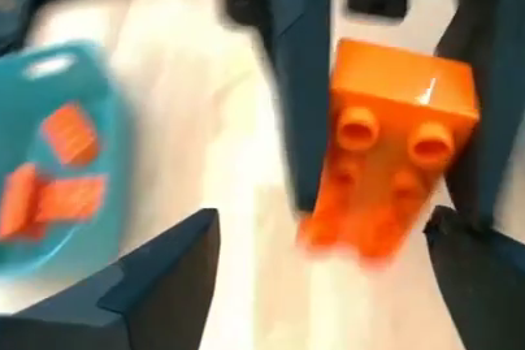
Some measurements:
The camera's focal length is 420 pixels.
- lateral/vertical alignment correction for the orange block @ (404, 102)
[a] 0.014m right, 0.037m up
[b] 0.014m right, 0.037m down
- a
